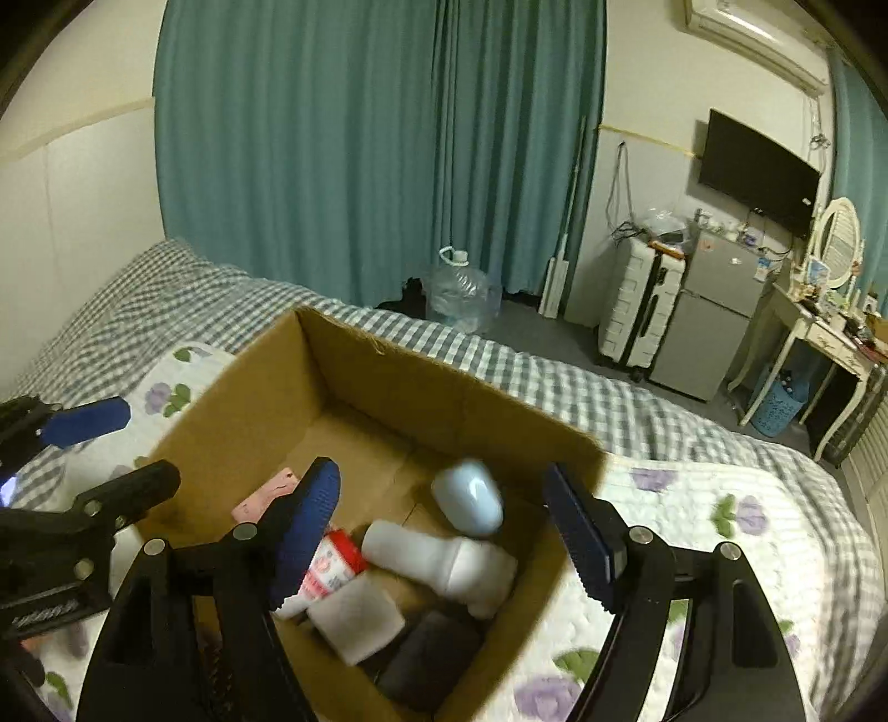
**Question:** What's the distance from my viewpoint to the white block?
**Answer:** 16.6 centimetres

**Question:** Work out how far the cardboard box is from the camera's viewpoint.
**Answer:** 20.2 centimetres

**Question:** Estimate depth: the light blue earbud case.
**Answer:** 21.6 centimetres

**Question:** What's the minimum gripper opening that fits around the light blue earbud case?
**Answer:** 4.2 centimetres

